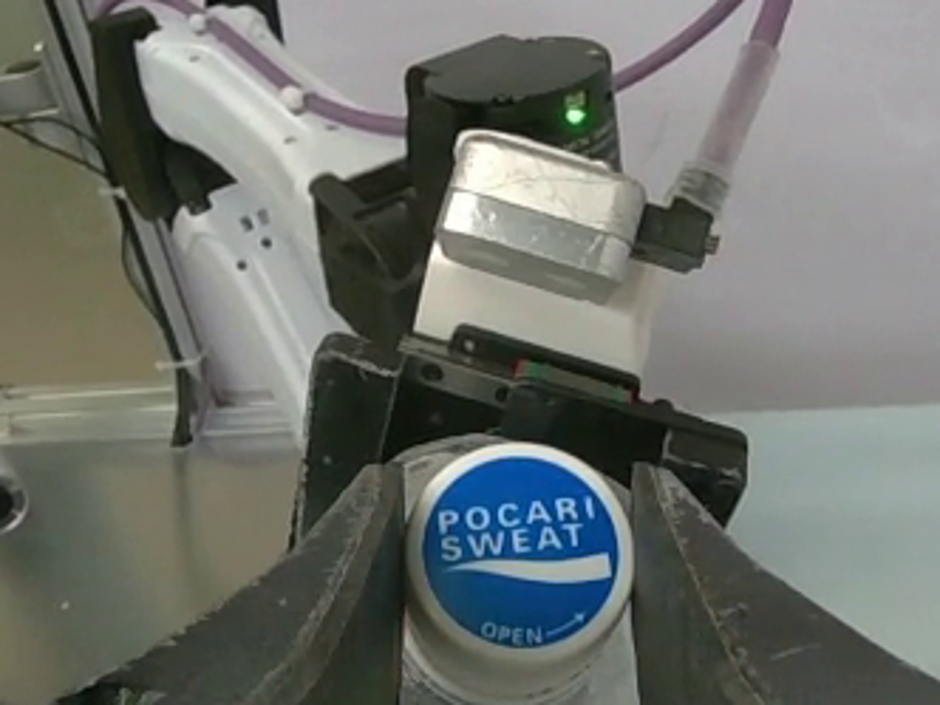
What's the straight-line gap from fingertip to the cap at (516, 530)? Tell me briefly. Straight-line range from the fingertips to the cap at (516, 530): 0.8 centimeters.
